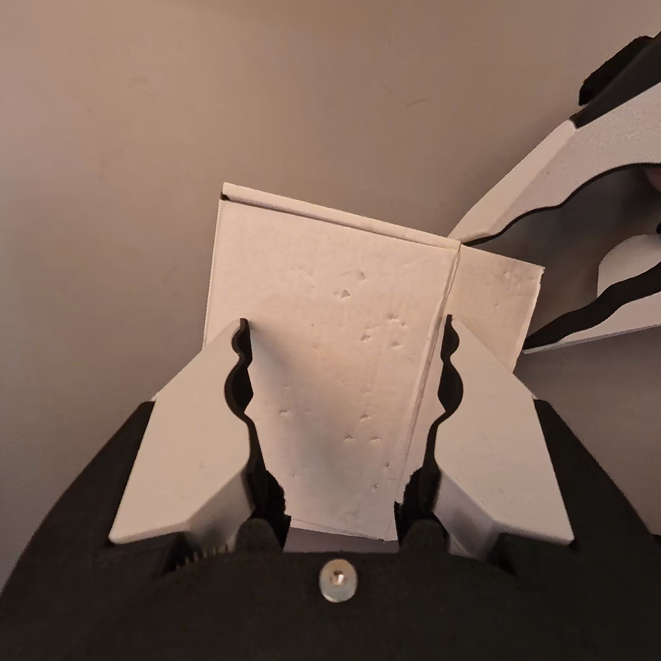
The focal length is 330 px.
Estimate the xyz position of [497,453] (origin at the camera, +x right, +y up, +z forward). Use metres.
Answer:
(0.037, -0.027, 0.070)

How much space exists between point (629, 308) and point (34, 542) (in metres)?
0.201

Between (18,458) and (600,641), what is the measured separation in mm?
312

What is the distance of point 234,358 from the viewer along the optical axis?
10.7 cm

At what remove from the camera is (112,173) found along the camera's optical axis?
0.653 feet

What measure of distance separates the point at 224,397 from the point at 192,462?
21 mm

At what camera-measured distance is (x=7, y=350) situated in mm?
219

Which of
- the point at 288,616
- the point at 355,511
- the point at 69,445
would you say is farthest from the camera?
the point at 69,445

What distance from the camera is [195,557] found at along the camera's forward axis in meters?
0.064

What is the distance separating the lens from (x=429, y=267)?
0.145m

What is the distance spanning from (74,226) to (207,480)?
203 millimetres

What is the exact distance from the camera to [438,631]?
42 mm

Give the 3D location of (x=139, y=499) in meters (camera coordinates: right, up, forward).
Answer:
(-0.037, -0.034, 0.066)

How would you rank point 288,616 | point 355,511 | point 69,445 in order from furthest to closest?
1. point 69,445
2. point 355,511
3. point 288,616

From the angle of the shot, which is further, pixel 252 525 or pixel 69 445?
pixel 69 445

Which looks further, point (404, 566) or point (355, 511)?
point (355, 511)

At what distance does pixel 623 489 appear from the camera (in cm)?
21.5

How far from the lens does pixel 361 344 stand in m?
0.152

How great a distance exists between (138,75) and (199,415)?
0.653 feet

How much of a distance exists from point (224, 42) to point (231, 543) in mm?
229

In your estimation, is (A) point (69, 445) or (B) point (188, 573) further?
(A) point (69, 445)

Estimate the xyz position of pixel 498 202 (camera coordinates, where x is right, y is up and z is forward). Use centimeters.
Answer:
(7.1, 5.3, 13.8)

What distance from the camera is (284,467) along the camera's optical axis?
0.165 meters
